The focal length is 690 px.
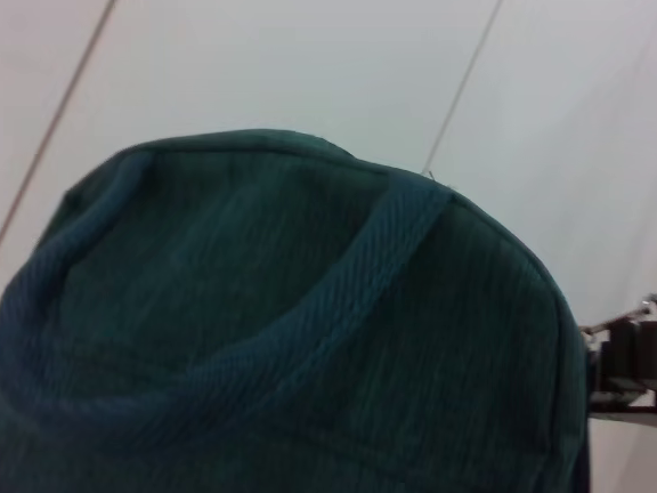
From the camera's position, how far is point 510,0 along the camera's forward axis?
2.556 ft

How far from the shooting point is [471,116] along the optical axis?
789mm

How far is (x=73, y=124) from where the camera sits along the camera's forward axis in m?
0.47

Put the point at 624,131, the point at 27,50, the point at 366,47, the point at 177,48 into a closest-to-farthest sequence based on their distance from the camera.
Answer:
the point at 27,50 < the point at 177,48 < the point at 366,47 < the point at 624,131

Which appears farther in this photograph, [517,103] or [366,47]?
[517,103]

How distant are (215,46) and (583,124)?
642 mm

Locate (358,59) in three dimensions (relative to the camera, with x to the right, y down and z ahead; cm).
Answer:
(2.8, -17.1, 63.7)

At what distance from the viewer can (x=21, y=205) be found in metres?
0.46

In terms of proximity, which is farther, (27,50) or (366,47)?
(366,47)

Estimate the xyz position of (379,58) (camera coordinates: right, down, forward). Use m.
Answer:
(0.048, -0.177, 0.656)

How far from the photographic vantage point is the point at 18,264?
46.3cm

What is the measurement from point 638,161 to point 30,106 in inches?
39.74

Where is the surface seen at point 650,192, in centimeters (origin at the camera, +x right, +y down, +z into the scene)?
(57.0, -9.6, 124.5)

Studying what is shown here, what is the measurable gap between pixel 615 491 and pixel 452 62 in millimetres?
1298

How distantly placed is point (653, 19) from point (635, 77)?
8.6 centimetres

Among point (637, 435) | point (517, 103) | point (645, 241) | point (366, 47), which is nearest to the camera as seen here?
point (366, 47)

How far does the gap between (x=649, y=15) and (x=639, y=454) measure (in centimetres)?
104.5

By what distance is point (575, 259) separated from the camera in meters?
1.10

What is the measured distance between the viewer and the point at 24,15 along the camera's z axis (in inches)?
16.76

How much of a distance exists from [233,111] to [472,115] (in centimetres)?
33.9

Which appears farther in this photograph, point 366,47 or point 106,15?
point 366,47

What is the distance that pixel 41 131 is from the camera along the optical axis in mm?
451

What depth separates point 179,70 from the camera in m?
0.51
